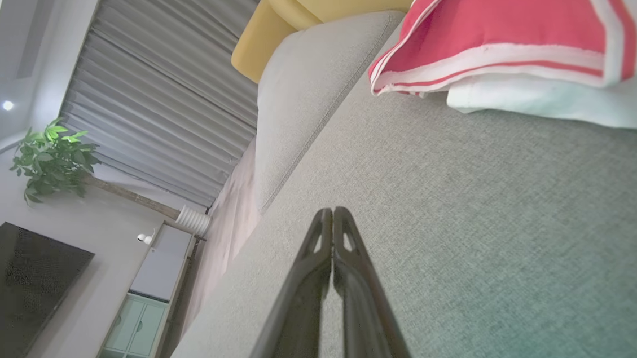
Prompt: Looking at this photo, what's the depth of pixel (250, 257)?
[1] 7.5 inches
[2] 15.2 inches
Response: [2]

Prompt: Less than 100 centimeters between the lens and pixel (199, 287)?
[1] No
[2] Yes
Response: [1]

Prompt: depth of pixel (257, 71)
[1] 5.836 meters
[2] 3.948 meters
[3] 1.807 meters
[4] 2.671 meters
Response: [4]

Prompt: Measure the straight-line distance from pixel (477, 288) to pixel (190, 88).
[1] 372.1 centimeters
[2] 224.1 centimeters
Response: [1]

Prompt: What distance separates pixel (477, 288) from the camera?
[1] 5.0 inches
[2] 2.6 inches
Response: [1]

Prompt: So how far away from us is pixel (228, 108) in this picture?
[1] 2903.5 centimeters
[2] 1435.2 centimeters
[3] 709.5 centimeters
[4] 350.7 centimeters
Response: [4]

